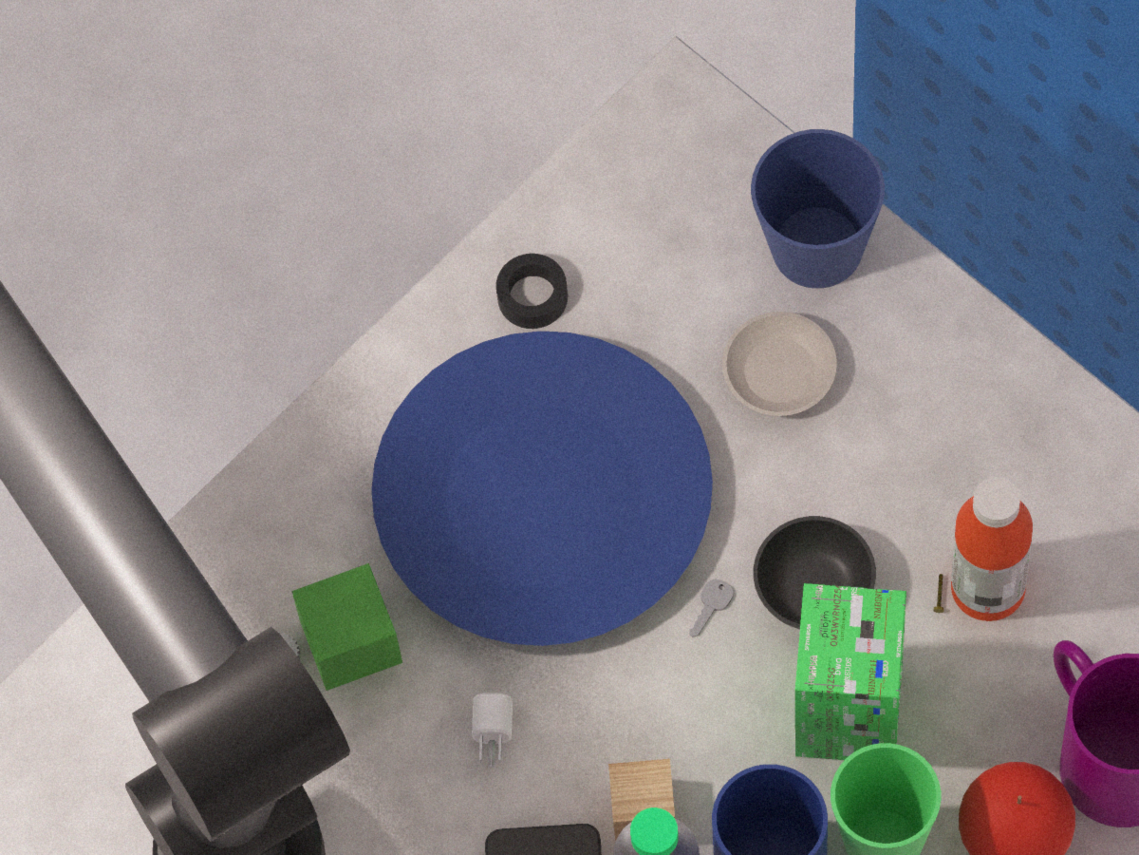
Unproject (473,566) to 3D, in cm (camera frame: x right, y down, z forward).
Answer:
(-6.5, 9.4, 319.0)

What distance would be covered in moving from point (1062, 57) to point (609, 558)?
1.773 ft

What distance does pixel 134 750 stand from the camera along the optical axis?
3153mm

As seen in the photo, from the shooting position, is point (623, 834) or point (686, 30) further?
point (686, 30)

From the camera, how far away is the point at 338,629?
312.3 cm

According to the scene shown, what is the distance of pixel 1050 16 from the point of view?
3386 mm

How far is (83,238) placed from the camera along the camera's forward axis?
4273 millimetres

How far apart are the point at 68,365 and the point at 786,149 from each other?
3.856 feet

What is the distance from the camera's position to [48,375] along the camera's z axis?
2.750 m

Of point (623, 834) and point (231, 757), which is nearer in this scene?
point (231, 757)

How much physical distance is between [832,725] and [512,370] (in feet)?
1.177

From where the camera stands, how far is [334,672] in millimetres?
3139

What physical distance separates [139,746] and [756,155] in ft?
1.987

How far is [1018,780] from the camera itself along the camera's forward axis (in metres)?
3.044

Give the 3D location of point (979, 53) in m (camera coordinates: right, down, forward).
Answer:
(0.308, -0.281, 3.528)

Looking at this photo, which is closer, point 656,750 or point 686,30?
point 656,750

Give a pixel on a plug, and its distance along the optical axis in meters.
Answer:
(492,723), 3.121 meters

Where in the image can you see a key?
[712, 602]

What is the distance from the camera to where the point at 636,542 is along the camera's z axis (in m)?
3.190
